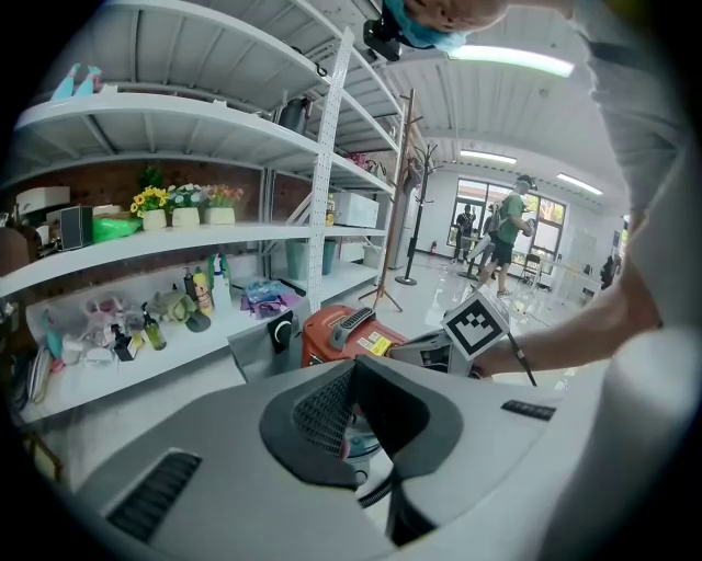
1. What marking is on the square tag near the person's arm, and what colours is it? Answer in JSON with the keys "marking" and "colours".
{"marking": "blocky square fiducial marker pattern", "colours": ["black", "white"]}
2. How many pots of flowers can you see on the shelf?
There are three pots of flowers on the shelf.
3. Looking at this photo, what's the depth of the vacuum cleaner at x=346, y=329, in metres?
0.308 meters
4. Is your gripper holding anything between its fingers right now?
No, nothing appears to be held between my gripper's fingers.
